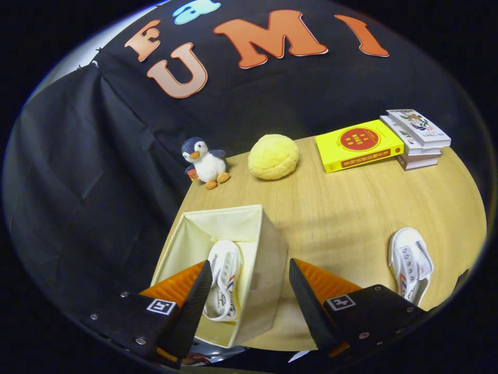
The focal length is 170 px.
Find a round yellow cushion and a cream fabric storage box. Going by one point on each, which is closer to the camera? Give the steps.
Round yellow cushion: pixel (273, 155), depth ≈ 44.5 cm
Cream fabric storage box: pixel (267, 250), depth ≈ 24.0 cm
Depths: 24.0 < 44.5
Answer: cream fabric storage box
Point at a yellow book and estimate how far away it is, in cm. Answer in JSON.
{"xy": [358, 144], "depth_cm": 38.4}
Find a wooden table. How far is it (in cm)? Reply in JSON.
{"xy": [351, 207], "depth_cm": 33.9}
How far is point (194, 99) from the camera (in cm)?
62.2
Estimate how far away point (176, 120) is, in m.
0.73
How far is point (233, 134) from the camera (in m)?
0.75
